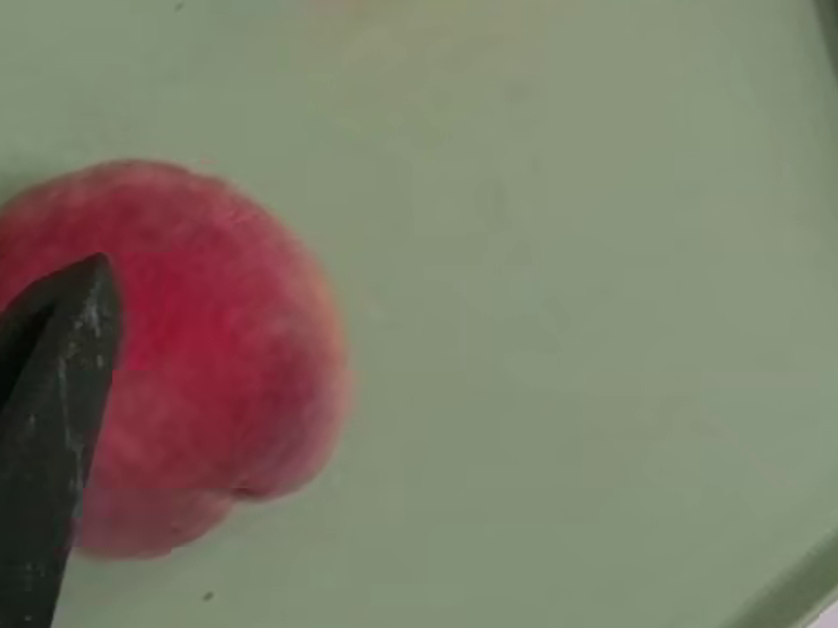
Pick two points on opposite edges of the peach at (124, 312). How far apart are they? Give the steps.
True span ≈ 6.6 cm
Endpoints: (28, 190), (270, 496)
Span in the image = √((270 - 28)² + (496 - 190)²) = 390 px
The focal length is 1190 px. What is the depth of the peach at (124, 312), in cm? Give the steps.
Depth = focal length · true span / span in the image = 1190 · 6.6 / 390 = 20.1 cm
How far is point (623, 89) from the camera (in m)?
0.287
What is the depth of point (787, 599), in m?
0.288
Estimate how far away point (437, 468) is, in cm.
26.7
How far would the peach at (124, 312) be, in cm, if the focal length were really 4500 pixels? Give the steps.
Depth = focal length · true span / span in the image = 4500 · 6.6 / 390 = 76.2 cm
